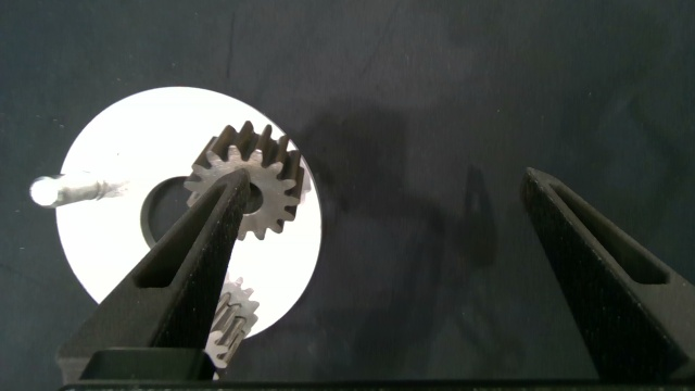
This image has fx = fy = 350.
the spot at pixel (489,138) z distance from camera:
7.1 in
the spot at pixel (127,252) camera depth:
7.5 in
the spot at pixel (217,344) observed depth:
6.5 in
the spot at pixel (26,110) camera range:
7.2 in
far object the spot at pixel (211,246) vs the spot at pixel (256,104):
the spot at pixel (256,104)
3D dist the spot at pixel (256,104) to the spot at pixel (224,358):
5.0 in
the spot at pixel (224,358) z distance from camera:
6.6 in
